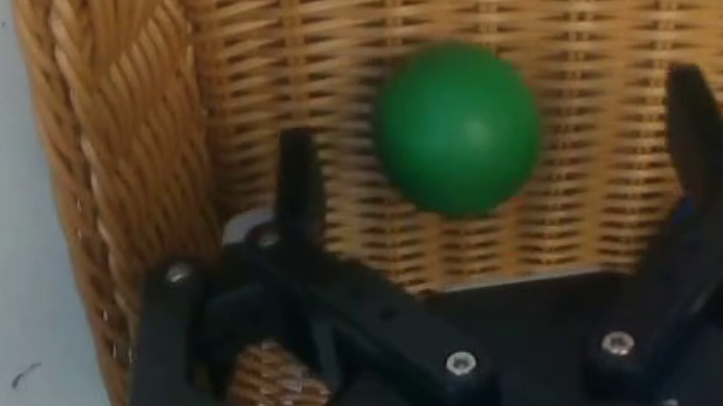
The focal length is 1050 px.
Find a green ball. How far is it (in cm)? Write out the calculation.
Pixel: (458, 121)
Endpoints: (457, 44), (457, 215)
Apparent size = 215 − 44 = 171 px
Actual size ≈ 4.5 cm
Depth = focal length × actual size / apparent size = 1050 × 4.5 / 171 = 27.6 cm
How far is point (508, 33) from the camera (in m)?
0.282
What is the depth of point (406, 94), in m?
0.268
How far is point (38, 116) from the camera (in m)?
0.232
